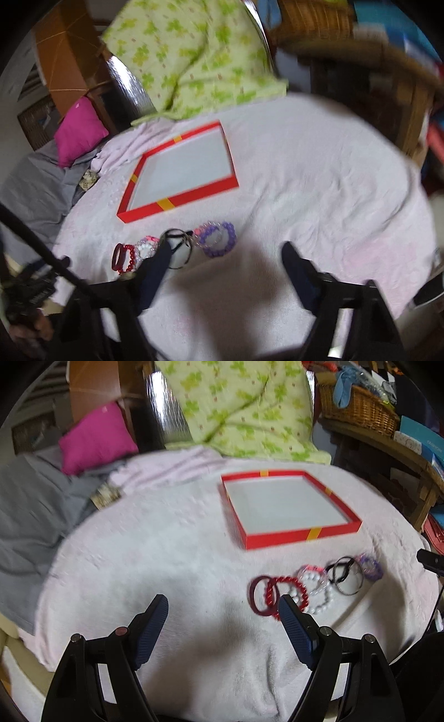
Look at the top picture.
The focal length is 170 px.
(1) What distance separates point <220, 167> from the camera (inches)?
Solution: 13.7 inches
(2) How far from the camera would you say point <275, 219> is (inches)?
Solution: 9.1 inches
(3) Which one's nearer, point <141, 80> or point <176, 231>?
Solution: point <176, 231>
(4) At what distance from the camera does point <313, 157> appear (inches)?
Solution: 11.7 inches
